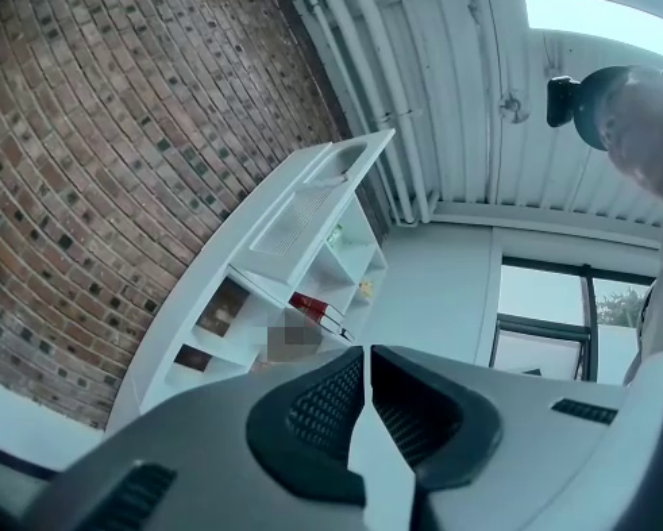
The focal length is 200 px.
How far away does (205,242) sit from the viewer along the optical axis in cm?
79.5

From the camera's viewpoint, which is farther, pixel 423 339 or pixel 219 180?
pixel 423 339

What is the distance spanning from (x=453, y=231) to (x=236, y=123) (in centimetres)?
192.5

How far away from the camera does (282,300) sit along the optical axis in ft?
2.55

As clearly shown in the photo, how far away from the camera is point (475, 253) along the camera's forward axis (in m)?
1.52

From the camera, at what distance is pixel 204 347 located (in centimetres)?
56.5

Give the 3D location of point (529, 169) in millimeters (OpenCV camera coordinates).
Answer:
(1598, -768, 1094)

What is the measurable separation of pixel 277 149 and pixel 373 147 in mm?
595

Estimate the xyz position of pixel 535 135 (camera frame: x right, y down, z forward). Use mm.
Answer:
(1463, -938, 876)

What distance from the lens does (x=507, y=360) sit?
1260 millimetres

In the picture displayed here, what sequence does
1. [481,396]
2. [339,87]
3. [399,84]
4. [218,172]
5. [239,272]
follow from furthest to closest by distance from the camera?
[339,87]
[399,84]
[218,172]
[239,272]
[481,396]

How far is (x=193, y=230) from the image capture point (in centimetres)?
74.8

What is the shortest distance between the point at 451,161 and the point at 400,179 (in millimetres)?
574

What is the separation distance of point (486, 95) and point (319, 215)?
1580 millimetres

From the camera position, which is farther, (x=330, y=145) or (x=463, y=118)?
(x=463, y=118)

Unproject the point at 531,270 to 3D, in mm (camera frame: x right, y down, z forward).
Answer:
(1942, 91, 1455)

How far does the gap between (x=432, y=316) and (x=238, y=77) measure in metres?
1.89

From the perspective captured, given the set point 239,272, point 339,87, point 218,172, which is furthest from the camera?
point 339,87

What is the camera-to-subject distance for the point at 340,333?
111.3 cm

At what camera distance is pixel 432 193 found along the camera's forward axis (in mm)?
1854

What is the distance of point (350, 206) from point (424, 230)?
1.19 metres

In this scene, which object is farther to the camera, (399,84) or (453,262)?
(453,262)

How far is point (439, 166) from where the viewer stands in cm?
158.9
